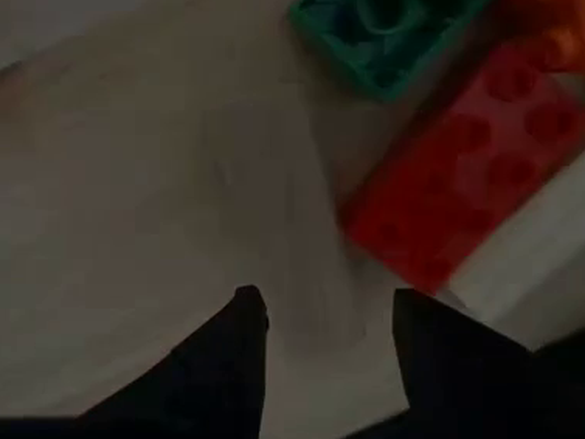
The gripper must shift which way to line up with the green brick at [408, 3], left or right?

right

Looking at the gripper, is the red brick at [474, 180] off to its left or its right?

right

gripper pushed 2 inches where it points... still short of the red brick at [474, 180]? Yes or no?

no

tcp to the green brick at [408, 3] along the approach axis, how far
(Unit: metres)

0.029 metres

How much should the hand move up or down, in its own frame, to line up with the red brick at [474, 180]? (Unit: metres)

up 0.020 metres

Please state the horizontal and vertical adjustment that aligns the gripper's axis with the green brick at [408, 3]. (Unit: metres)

right 0.018 metres, up 0.063 metres

